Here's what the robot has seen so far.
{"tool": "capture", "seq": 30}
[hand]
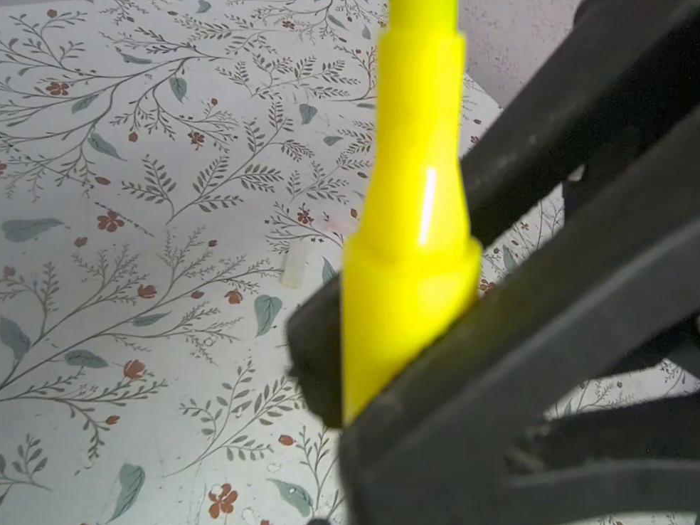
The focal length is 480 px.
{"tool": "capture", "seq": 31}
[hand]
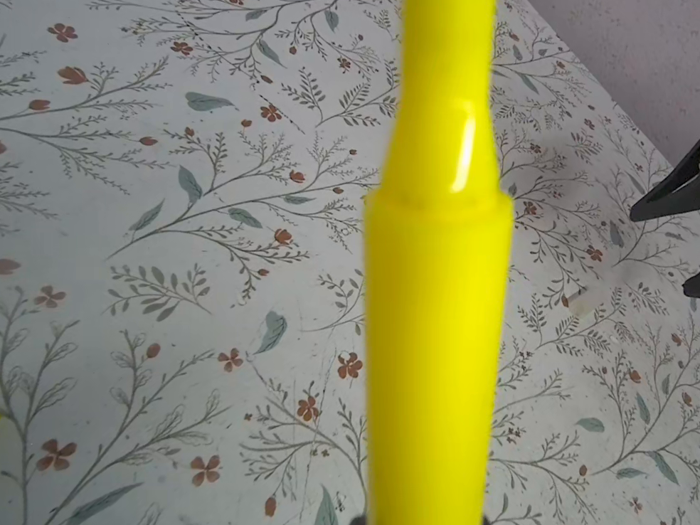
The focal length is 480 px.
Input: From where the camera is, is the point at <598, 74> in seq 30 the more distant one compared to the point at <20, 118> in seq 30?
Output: no
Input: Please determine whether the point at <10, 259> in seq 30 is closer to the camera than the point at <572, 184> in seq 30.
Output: no
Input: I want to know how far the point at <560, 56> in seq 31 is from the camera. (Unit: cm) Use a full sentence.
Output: The distance between the lens and the point at <560, 56> in seq 31 is 62.9 centimeters.
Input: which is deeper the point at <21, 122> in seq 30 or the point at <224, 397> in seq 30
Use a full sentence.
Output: Of the point at <21, 122> in seq 30 and the point at <224, 397> in seq 30, the more remote from the camera is the point at <21, 122> in seq 30.
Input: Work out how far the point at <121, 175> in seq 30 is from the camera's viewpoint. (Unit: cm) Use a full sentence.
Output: The distance between the lens and the point at <121, 175> in seq 30 is 40.1 centimeters.
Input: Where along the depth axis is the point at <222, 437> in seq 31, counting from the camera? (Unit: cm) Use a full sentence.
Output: The depth of the point at <222, 437> in seq 31 is 25.7 centimeters.
